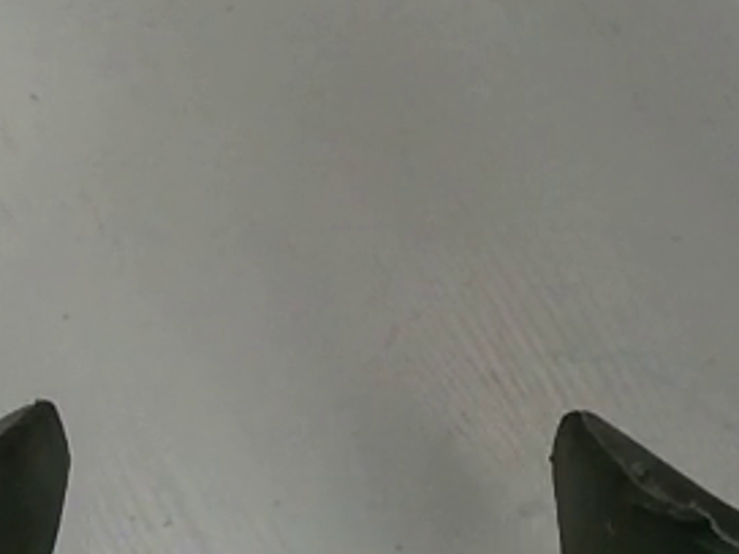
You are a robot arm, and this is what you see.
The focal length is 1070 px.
Q1. Say the depth of point x=338, y=14. Give it in millimetres. A rough figure will do. Leave out the unit.
A1. 337

Q2. Where along the depth axis is point x=517, y=533, counting from the camera? Give it in millimetres. A rough figure will do. Leave out the unit.
A2. 308

Q3. Say the depth of point x=580, y=308. Give it in millimetres. A rough figure will do. Leave out the unit.
A3. 318

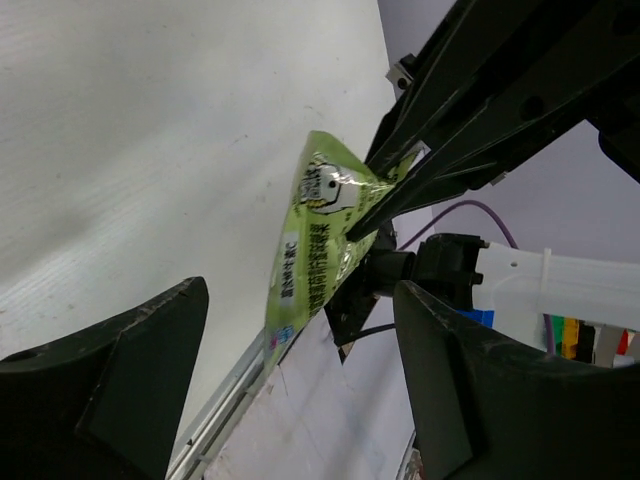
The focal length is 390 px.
Q4. Say the depth of point x=484, y=404. Give it in millimetres. A rough figure will do. Leave out the unit.
A4. 70

Q5. Where along the depth axis is point x=284, y=124, counting from the camera? Give it in millimetres. A rough figure will do. Leave out the unit.
A5. 373

Q6. Say the depth of point x=151, y=265. Give it in millimetres. A rough figure will do. Leave out the unit.
A6. 261

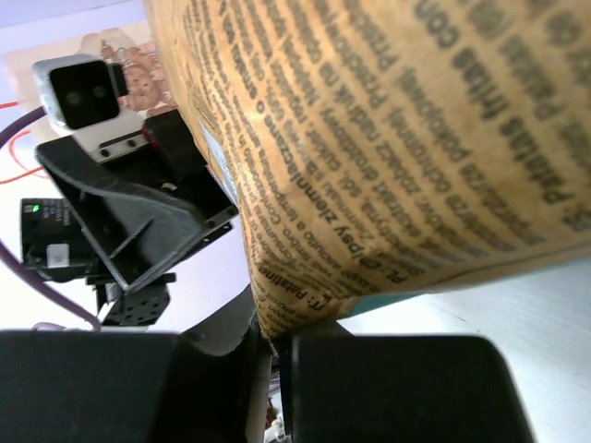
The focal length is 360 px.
Q7. Say the depth of point x=308, y=342. Give it in millimetres. A rough figure will do. Leave out the unit.
A7. 34

Q8. Where along the depth axis is point x=22, y=36, counting from the camera? Give it in millimetres. A rough figure will do. Leave out the unit.
A8. 774

Q9. Say the depth of point x=513, y=306. Give it in millimetres. A rough figure will do. Leave out the unit.
A9. 172

